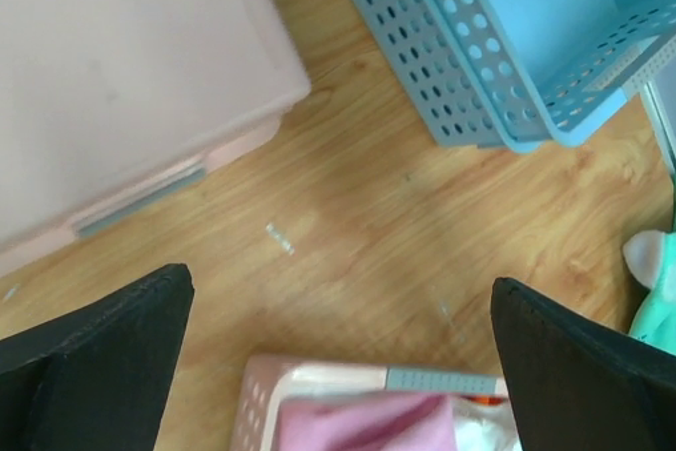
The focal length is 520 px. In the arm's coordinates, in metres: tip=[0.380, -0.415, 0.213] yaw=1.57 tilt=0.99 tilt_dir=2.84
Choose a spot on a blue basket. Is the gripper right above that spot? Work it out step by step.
Blue basket: pixel (520, 13)
Where the gripper would land: (211, 259)
Gap right in the image ≈ 0.220 m
Gap up in the image ≈ 0.192 m
Image right, in the arm's axes = (cos(yaw), sin(yaw)) = (cos(1.57), sin(1.57)) = (0.001, 1.000)
Image up, in the arm's axes = (-sin(yaw), cos(yaw)) = (-1.000, 0.001)
Move = gap right × image right + gap up × image up = 0.220 × (0.001, 1.000) + 0.192 × (-1.000, 0.001) = (-0.192, 0.220) m
New position = tip + move = (0.380, -0.415) + (-0.192, 0.220) = (0.188, -0.195) m
Distance to move = √((-0.192)² + 0.220²) = 0.292 m
Lined up (within 0.02 m)? 0.292 ≥ 0.02, so no
